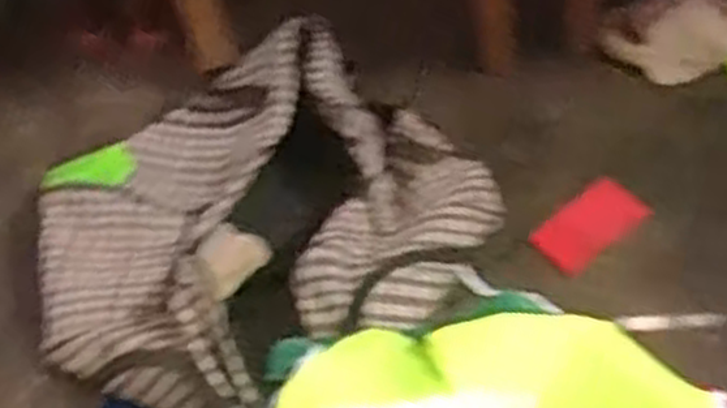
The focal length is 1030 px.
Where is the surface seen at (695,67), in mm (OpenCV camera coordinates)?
(404, -167, 1231)

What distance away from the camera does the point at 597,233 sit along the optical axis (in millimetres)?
1120

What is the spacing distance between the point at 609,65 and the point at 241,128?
0.449 m

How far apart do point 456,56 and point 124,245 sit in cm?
44.7

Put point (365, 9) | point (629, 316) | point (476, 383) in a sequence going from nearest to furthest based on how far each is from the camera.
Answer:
point (476, 383)
point (629, 316)
point (365, 9)

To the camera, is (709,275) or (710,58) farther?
(710,58)

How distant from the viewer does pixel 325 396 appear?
0.660 metres

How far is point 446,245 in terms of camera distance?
106.1 cm

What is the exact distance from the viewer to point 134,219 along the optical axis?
1129 millimetres

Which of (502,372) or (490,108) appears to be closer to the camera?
(502,372)

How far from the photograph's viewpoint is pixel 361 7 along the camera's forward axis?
3.950ft

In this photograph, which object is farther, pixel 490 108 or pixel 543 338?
pixel 490 108

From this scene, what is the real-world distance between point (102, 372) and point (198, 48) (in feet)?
1.341

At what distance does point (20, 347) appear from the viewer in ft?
3.596

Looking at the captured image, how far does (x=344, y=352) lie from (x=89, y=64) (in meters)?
0.829

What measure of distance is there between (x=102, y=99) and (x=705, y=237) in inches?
31.33

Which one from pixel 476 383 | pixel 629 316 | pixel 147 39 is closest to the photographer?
pixel 476 383

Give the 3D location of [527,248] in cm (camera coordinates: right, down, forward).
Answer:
(17.6, 4.8, 109.8)

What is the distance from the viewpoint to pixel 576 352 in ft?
2.097

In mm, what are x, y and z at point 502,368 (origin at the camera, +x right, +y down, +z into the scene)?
(87, 103, 639)

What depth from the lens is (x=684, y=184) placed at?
3.871 ft

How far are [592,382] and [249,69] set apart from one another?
0.717 m

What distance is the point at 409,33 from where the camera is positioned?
48.23 inches
